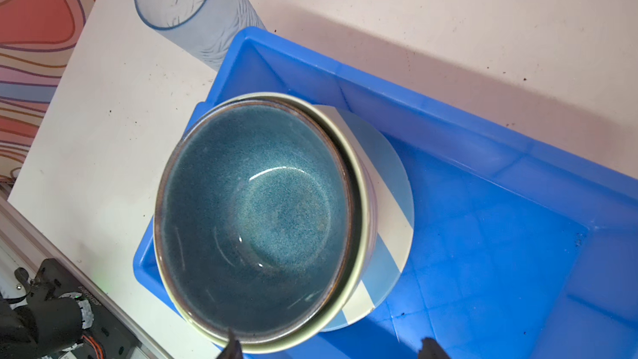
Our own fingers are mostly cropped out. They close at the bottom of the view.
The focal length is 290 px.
The camera sees the dark blue-grey bowl at (254, 224) at a depth of 24.2 cm.
From the end effector fingertips to the plastic bin at (560, 260) it is 26.4 cm.
With respect to the fingers, the dark blue-grey bowl at (254, 224) is located on the left.
